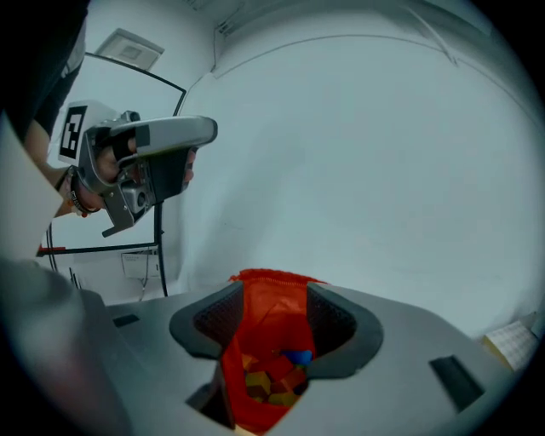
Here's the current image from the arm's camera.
Checking the spot at pixel [269, 229] against the spot at pixel [316, 265], the farther from the camera turns out to be the spot at pixel [269, 229].
Relative to the camera, the spot at pixel [243, 196] sits at a depth of 20 inches.
The photo places the spot at pixel [175, 262] at a depth of 32 inches.
The segment joining the spot at pixel [342, 235] and the spot at pixel [316, 265] has a length of 5 inches.
